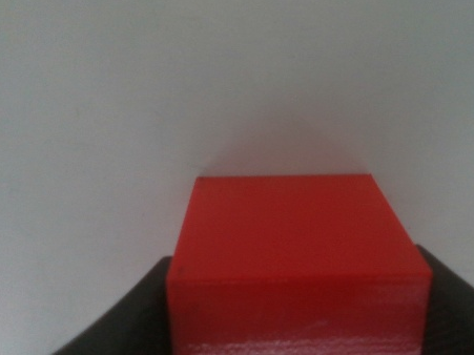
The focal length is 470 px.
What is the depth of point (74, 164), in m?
0.125
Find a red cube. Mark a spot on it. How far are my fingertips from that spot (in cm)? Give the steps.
Where the fingertips would meet: at (301, 282), depth ≈ 11.9 cm
Red cube: at (299, 276), depth ≈ 8.7 cm
Ahead = object depth − fingertip depth = 8.7 − 11.9 = -3.2 cm
Right of the fingertips ≈ -0.2 cm
Down from the fingertips ≈ -0.9 cm
Distance = √(ahead² + right² + down²) = √((-3.2)² + (-0.2)² + (-0.9)²) = 3.3 cm
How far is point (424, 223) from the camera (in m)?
0.141
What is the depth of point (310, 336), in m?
0.091
